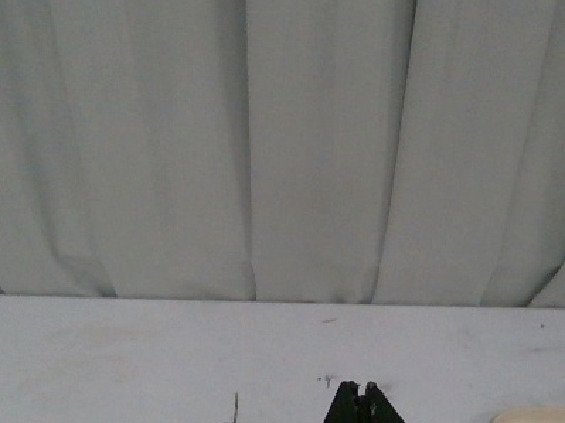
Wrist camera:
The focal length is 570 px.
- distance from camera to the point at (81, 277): 0.566 m
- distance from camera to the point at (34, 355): 0.509 m
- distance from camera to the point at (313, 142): 0.459 m
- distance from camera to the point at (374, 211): 0.494 m
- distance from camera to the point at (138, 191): 0.492 m
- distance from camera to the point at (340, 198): 0.488 m
